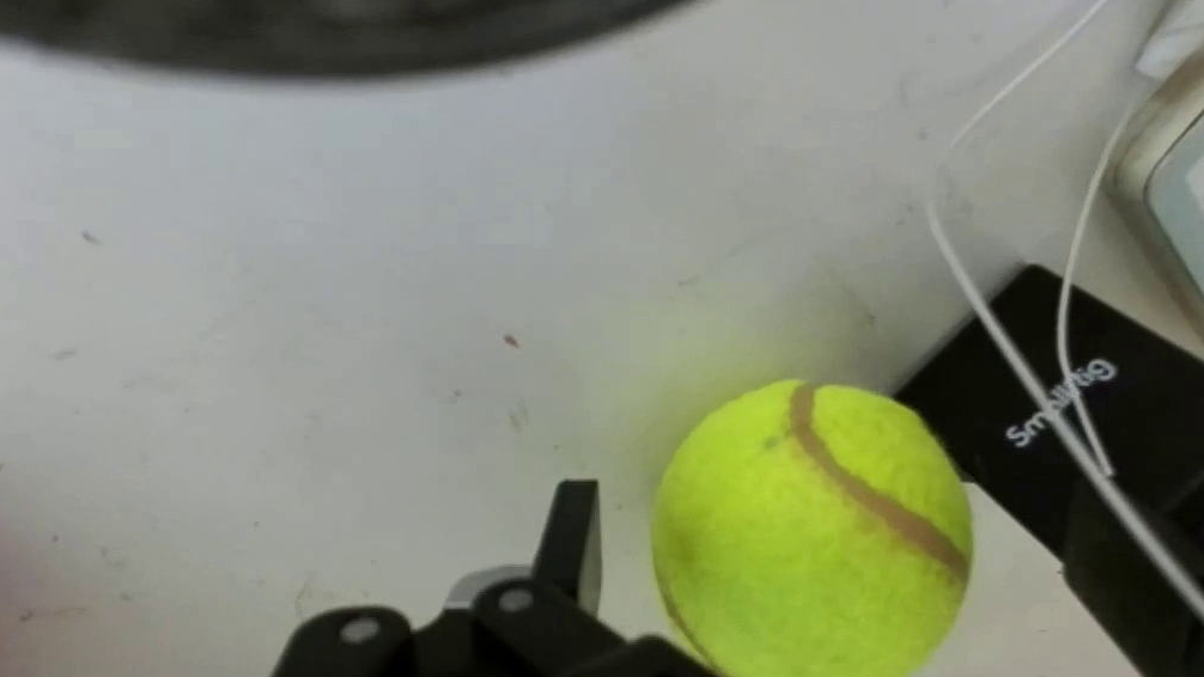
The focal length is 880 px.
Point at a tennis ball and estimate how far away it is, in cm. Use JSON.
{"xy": [814, 511], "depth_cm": 15.3}
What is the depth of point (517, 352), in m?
0.16
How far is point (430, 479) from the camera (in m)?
0.17
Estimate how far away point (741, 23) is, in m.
0.14
